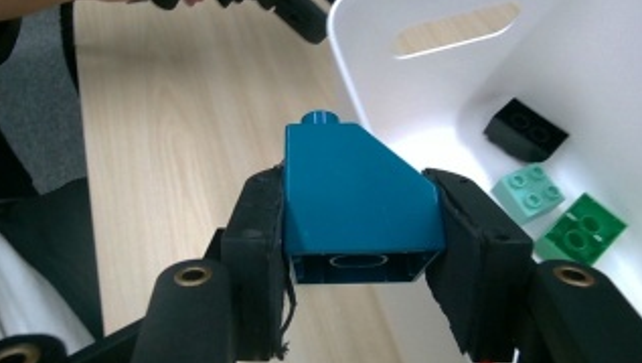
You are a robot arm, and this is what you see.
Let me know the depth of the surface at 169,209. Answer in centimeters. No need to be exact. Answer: That's 32 centimeters.
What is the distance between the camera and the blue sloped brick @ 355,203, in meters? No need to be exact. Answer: 0.09 meters, roughly.
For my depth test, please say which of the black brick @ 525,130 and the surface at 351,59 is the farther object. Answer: The more distant is the black brick @ 525,130.
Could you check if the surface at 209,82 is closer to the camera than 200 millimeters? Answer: no
